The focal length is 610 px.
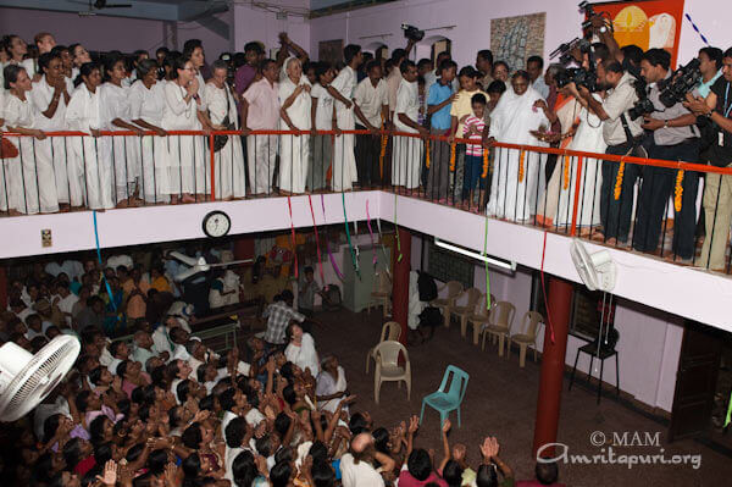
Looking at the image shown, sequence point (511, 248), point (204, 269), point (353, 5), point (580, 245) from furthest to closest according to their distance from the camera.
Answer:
1. point (353, 5)
2. point (204, 269)
3. point (511, 248)
4. point (580, 245)

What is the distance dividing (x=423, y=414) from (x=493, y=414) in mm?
1015

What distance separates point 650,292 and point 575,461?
3.17 m

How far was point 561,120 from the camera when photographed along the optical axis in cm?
663

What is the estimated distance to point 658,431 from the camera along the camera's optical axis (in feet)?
27.8

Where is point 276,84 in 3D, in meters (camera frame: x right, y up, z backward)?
(-1.17, 2.06, -7.89)

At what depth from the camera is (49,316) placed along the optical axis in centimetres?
918

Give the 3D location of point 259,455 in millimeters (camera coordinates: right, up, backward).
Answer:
(-937, -1862, -5328)

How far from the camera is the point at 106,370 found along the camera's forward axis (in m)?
6.51

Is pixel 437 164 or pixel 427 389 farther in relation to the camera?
pixel 427 389

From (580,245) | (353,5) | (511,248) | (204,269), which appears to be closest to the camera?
(580,245)

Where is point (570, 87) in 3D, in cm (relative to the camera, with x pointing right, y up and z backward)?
(185, 142, -550)

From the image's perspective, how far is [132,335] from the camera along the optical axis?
8.98 m

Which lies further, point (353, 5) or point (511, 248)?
point (353, 5)

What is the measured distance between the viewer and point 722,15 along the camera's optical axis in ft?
21.3

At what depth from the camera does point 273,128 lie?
7965 mm

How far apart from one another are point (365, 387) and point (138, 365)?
3842mm

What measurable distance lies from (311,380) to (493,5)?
6.12m

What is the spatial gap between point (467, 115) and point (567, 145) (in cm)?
146

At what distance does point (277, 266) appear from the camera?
39.9 feet

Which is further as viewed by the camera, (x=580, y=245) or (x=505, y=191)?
(x=505, y=191)

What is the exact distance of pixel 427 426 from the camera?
8.38 metres

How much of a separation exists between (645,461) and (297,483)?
4.86 m
